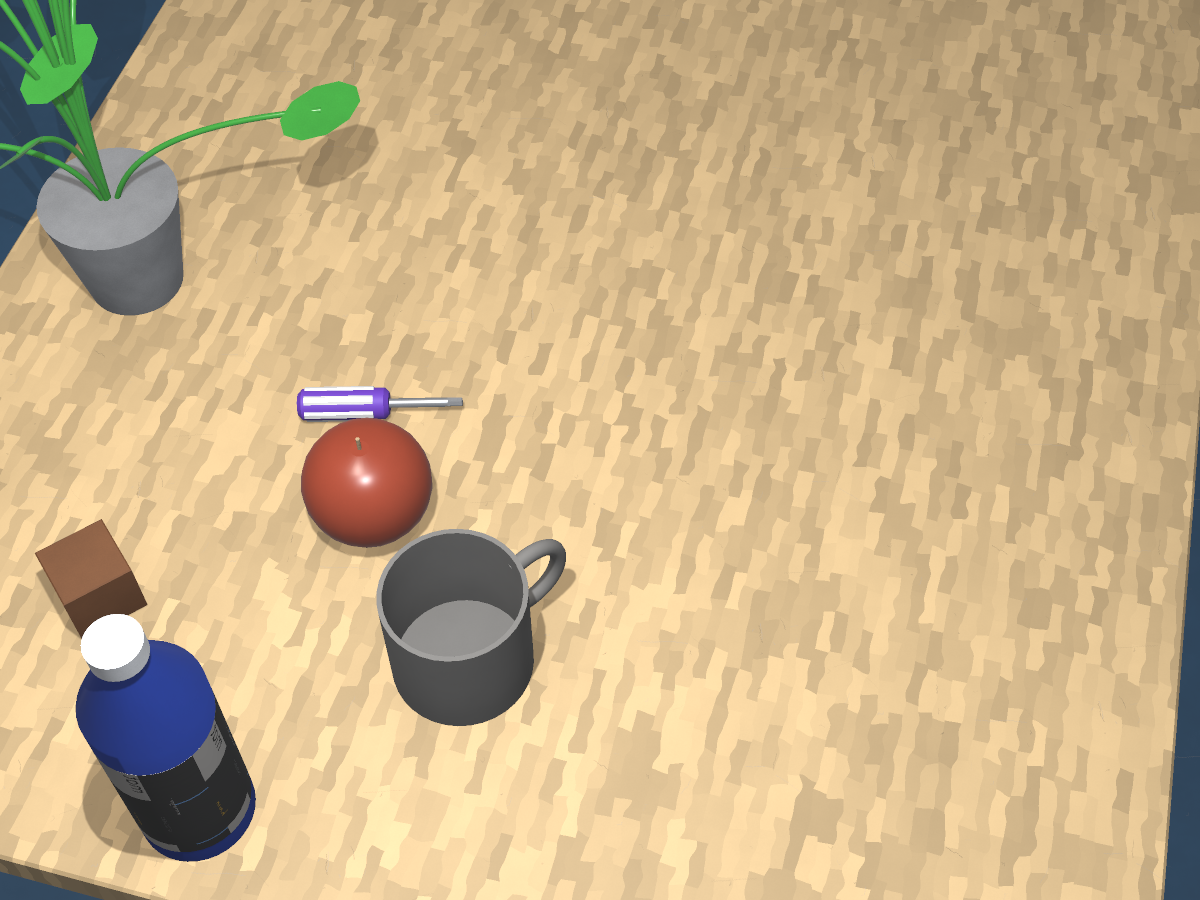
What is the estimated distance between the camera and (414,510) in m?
1.026

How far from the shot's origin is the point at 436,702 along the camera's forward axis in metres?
0.968

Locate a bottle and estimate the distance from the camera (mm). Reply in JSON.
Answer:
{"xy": [163, 741], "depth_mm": 828}

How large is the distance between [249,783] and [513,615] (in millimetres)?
187

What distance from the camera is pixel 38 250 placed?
1207mm

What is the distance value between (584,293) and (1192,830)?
877 mm

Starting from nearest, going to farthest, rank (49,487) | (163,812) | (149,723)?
(149,723)
(163,812)
(49,487)

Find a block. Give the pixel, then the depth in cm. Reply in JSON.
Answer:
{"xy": [91, 576], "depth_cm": 99.9}

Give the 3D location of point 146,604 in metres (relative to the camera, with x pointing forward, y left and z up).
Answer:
(1.037, 0.284, -0.097)

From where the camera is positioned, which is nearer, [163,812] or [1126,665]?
[163,812]

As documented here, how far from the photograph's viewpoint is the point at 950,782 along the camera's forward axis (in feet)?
3.179

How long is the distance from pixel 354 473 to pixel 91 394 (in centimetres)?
24.1

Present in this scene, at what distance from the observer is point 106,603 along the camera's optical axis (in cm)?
101.2

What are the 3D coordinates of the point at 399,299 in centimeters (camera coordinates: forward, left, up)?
(117.9, 14.3, 10.7)

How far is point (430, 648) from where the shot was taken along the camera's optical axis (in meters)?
1.016

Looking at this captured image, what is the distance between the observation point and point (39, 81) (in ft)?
3.344

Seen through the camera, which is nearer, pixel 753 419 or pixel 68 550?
pixel 68 550

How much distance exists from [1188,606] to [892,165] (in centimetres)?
75.1

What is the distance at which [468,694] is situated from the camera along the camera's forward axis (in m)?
0.958
